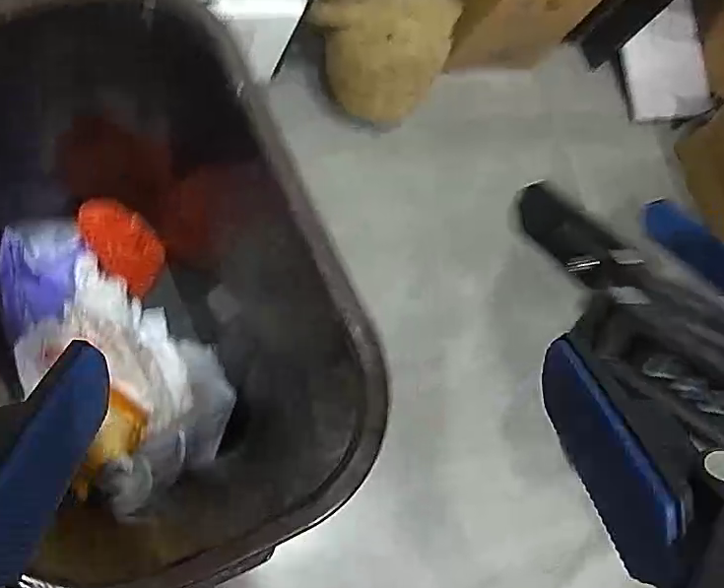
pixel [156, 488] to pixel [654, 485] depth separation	379 millimeters
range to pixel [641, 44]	1198 millimeters
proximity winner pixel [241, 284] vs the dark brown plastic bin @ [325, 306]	the dark brown plastic bin @ [325, 306]
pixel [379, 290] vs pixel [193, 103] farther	pixel [379, 290]
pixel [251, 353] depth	411 millimeters
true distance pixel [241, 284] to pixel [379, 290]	512 millimeters
